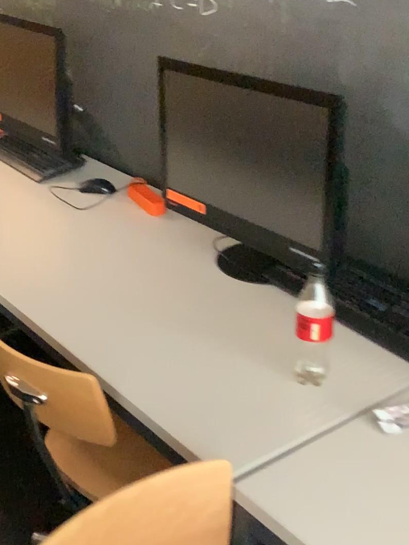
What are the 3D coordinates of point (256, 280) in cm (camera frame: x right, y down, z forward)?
(12, 2, 187)

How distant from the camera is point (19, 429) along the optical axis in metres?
2.52

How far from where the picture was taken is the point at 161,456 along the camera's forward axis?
163cm

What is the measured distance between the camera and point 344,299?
174cm

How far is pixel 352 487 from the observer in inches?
49.3

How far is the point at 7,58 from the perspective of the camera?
263cm

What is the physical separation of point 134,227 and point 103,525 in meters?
1.12

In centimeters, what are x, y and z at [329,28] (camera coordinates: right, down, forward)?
(28, -54, 179)

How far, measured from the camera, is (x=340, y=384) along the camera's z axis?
1508 millimetres

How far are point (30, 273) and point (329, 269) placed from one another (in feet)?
2.26

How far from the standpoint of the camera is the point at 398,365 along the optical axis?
1.58 m

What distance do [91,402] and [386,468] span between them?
553 mm

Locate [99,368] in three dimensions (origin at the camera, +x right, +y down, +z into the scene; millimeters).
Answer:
(-200, 183, 1552)

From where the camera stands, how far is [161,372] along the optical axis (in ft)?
5.03

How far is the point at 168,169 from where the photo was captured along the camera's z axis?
205cm
